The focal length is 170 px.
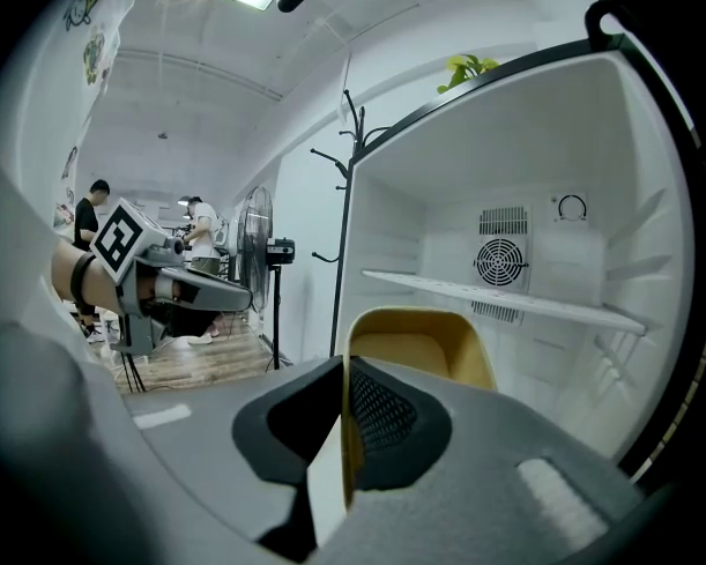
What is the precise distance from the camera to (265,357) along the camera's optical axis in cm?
154.0

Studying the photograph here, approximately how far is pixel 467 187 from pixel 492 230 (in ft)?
0.31

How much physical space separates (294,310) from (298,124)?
177.8 cm

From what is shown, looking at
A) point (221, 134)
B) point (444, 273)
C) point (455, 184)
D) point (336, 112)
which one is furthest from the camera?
point (221, 134)

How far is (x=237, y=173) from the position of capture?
2.85 meters

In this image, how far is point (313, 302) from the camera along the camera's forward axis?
1160 mm

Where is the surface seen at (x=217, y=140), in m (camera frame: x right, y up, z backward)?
(-2.787, 2.912, -2.385)

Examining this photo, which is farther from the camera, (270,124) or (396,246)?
(270,124)

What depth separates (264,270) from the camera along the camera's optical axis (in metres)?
0.99

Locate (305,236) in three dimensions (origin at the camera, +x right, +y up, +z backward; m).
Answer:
(-0.346, 0.337, -1.225)

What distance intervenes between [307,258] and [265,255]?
314 mm

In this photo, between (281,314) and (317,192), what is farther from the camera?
(281,314)

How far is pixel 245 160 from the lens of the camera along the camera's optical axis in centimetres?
253.8

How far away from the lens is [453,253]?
1.098 ft

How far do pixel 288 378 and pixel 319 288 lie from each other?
41.53 inches

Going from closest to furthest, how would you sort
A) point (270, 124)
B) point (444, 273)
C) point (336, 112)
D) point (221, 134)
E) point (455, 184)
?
point (455, 184) → point (444, 273) → point (336, 112) → point (270, 124) → point (221, 134)

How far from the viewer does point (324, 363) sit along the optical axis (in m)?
0.10

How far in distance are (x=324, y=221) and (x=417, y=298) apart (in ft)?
2.86

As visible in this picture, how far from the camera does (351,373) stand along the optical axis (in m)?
0.10

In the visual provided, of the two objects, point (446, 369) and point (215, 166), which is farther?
point (215, 166)

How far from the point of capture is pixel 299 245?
127.9 cm

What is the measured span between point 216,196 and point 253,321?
293.3 cm

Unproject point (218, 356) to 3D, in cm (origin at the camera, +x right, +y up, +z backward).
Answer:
(-128.5, -73.6, -138.2)
